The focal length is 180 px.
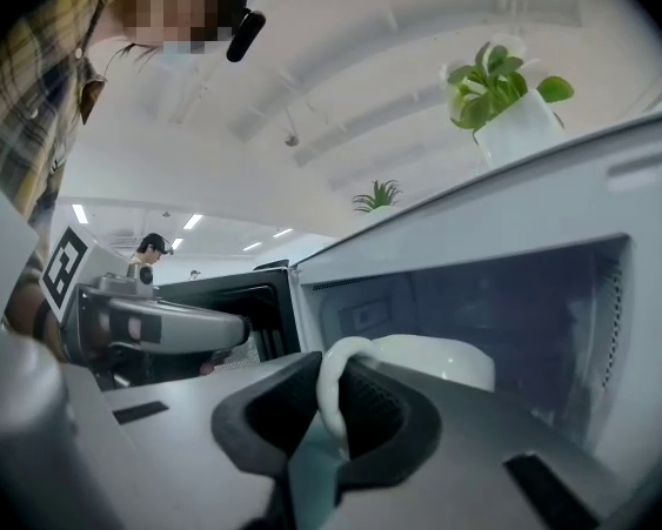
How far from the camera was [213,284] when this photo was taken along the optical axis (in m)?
0.217

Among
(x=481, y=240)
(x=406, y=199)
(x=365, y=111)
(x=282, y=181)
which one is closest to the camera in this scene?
(x=481, y=240)

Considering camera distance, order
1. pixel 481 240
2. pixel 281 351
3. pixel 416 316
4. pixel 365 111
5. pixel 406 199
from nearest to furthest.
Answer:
1. pixel 481 240
2. pixel 281 351
3. pixel 416 316
4. pixel 365 111
5. pixel 406 199

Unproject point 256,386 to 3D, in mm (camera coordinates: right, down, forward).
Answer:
(-31, 50, 62)

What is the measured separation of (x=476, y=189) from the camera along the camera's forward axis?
5.7 centimetres

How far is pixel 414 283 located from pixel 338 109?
10.943 feet

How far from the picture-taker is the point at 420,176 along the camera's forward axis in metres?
4.196

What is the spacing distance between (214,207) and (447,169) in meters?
5.291

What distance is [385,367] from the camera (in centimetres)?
8.4

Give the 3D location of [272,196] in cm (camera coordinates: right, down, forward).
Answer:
(-114.5, -133.2, 325.4)

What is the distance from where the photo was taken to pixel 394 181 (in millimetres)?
4461

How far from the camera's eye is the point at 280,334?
0.800 feet

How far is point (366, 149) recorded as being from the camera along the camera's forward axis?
3440 mm

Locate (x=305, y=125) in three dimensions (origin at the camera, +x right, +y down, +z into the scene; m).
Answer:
(-0.460, -2.458, 2.641)

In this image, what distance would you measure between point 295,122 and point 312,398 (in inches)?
140.41

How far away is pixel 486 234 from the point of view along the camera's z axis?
5.7 centimetres

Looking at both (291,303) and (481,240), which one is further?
(291,303)

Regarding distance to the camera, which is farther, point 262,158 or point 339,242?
point 262,158

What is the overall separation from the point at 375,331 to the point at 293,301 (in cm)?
19.0

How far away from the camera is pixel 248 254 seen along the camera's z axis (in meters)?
5.636

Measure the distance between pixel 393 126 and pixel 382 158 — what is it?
35.23 inches

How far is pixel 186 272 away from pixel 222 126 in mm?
4151

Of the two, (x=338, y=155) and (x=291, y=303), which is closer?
(x=291, y=303)
